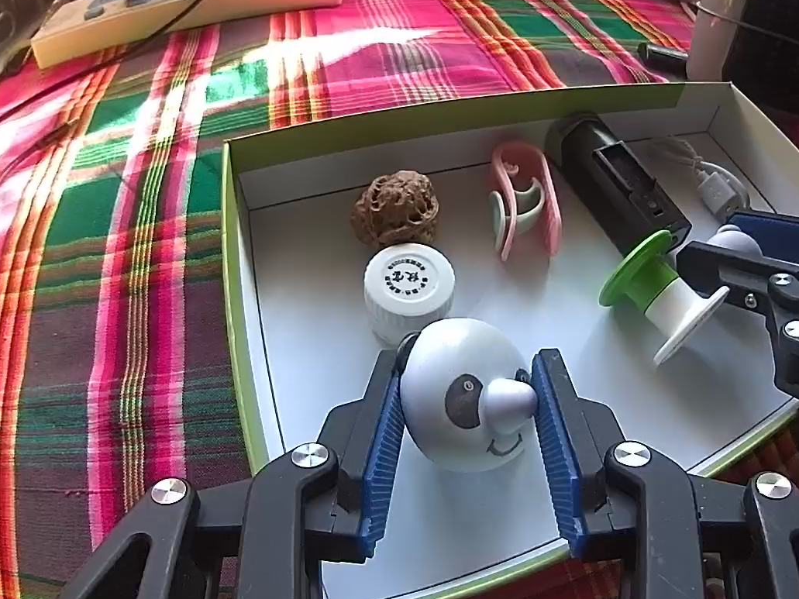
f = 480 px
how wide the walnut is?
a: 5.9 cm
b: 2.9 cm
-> b: 2.9 cm
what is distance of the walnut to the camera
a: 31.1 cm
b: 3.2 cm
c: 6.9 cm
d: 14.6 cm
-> d: 14.6 cm
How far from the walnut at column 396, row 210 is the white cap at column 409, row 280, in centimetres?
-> 2.3 cm
